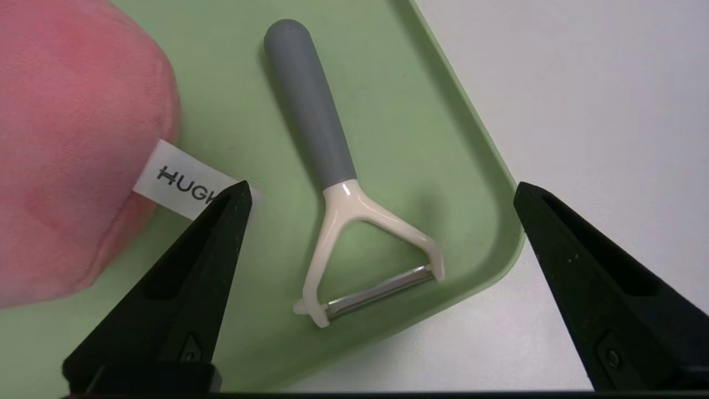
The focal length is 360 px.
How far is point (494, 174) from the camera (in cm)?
17.8
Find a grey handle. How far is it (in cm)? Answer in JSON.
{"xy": [289, 46], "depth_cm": 16.6}
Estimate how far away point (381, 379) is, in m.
0.164
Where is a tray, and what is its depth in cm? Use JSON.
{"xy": [432, 172], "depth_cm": 17.9}
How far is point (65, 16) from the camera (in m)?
0.111
